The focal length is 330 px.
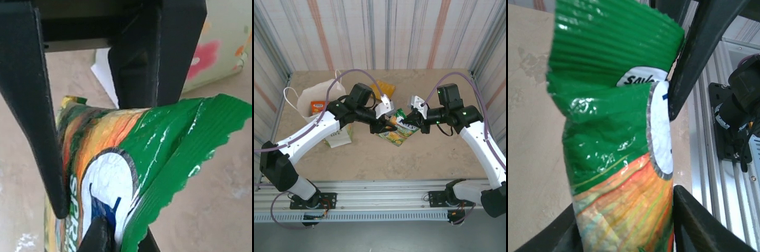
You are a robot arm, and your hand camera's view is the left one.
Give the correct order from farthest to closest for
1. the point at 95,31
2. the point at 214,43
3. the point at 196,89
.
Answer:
1. the point at 196,89
2. the point at 214,43
3. the point at 95,31

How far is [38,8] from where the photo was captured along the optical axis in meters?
0.11

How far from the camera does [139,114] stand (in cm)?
10.1

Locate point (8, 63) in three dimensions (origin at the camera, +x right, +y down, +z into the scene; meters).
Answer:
(-0.036, -0.019, 0.100)

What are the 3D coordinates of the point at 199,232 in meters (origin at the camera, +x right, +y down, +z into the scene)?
(0.082, 0.118, 0.372)

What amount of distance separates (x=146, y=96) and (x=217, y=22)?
251 millimetres

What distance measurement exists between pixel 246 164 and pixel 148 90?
322mm

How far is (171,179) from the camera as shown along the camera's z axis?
6.9cm

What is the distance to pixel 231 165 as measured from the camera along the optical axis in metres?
0.42

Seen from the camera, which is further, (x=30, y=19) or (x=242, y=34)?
(x=242, y=34)

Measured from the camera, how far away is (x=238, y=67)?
469 millimetres

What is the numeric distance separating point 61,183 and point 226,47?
0.34 meters

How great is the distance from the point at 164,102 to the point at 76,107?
5.0 cm

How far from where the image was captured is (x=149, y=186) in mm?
75

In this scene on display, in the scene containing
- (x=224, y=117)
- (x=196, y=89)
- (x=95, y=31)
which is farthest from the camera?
(x=196, y=89)

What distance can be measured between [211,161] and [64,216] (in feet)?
1.06

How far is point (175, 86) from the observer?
0.13 metres

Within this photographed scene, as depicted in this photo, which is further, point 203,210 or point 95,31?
point 203,210

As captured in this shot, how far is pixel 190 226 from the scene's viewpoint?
37.6cm

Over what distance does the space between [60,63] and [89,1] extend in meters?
0.42

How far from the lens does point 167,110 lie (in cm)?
8.6

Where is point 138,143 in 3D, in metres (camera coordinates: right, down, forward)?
(0.003, 0.005, 0.089)

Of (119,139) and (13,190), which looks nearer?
(119,139)
